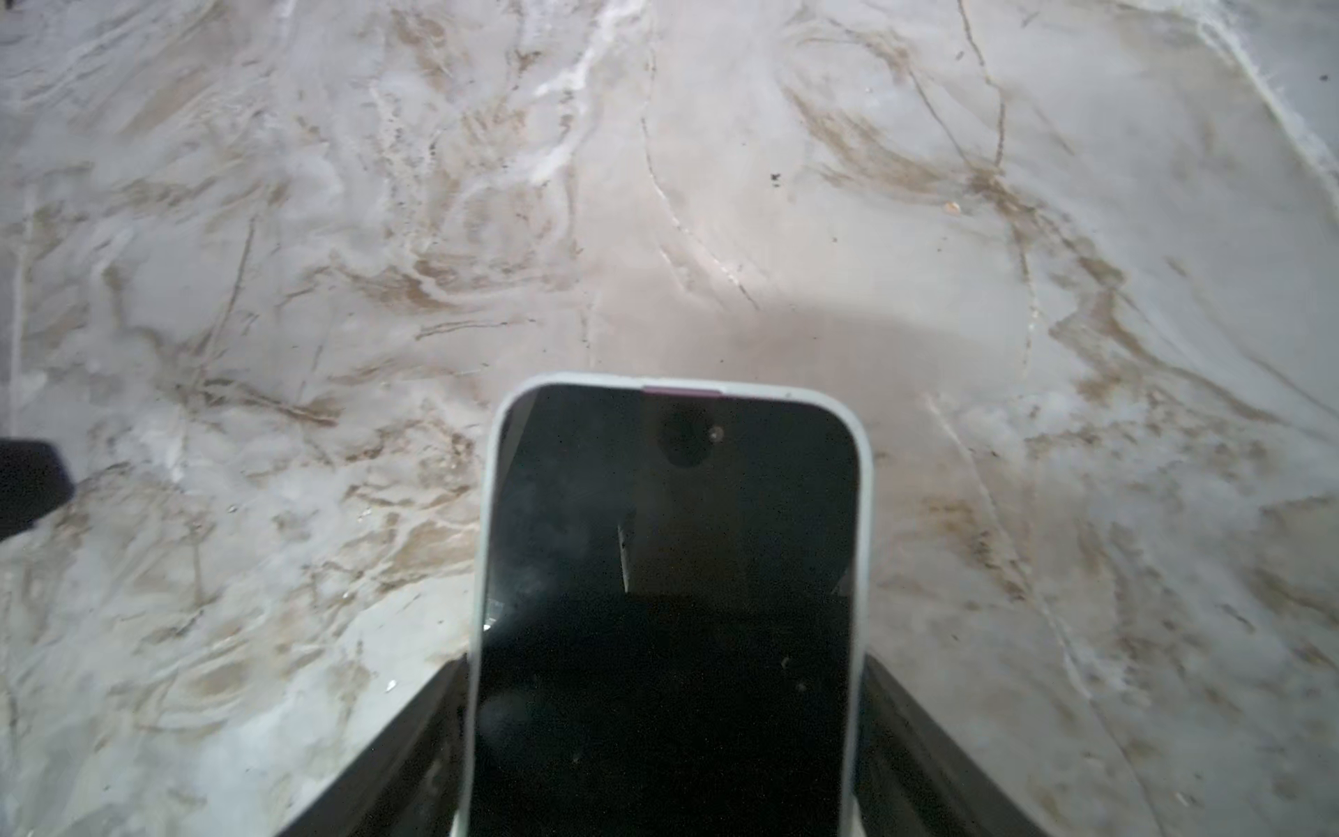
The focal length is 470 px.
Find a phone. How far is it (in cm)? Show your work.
Location: (667, 652)
Edge pixels: (476, 600), (863, 629)
Span in pixels = √((863 − 476)² + (629 − 600)²) = 388 px
Actual span ≈ 7.3 cm
Depth = focal length × actual span ÷ span in pixels = 470 × 7.3 ÷ 388 = 8.8 cm
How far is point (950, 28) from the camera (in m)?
0.187
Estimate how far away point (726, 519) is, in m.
0.090
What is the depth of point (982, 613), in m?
0.136
